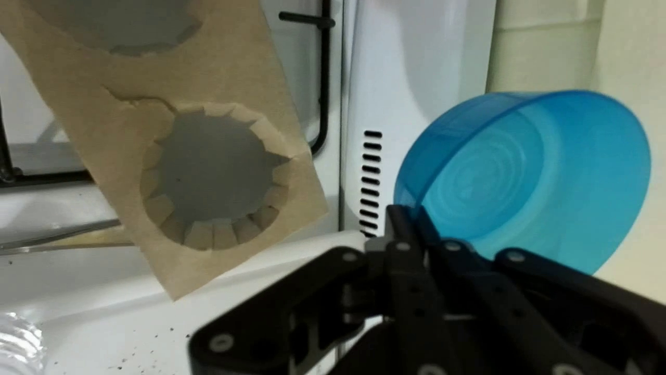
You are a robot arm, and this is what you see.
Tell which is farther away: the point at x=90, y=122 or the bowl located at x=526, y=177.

The bowl located at x=526, y=177, by depth.

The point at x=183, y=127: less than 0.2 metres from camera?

nope

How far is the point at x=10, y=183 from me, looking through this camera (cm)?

Somewhere near 23.9 centimetres.

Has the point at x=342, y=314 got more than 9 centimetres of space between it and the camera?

yep

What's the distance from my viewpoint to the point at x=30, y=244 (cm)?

I'd estimate 25.0 centimetres.

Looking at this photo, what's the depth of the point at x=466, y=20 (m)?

0.273 metres, roughly.

